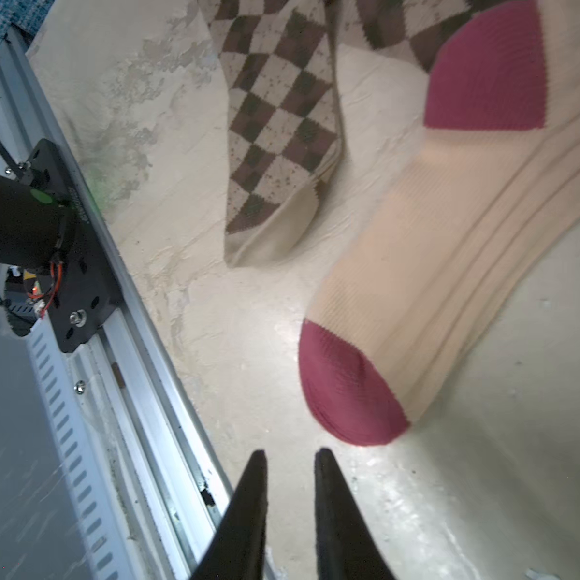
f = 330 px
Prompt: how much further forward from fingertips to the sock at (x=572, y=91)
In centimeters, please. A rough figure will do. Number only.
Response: 9

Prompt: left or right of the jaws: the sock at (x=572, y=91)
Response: right

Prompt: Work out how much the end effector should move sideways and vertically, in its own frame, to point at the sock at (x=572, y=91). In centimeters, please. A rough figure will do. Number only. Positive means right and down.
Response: 12, -10

